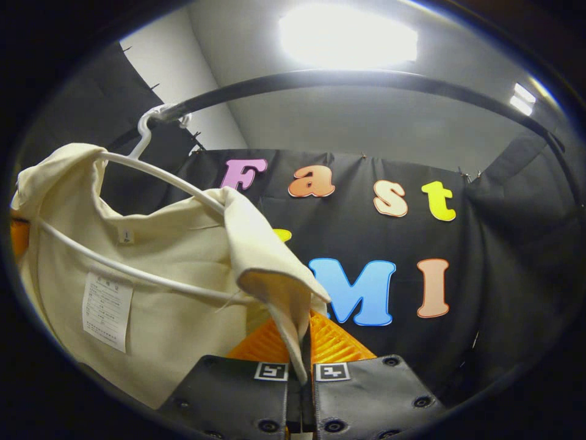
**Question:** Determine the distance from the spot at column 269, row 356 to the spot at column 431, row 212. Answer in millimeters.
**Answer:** 919 millimeters

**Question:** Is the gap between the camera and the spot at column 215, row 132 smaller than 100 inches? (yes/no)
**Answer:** yes

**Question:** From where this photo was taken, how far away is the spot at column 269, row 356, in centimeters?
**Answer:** 7.5 centimeters

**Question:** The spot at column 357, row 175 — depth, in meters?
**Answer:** 0.918 meters

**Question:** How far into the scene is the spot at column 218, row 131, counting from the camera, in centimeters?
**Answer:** 199.0 centimeters

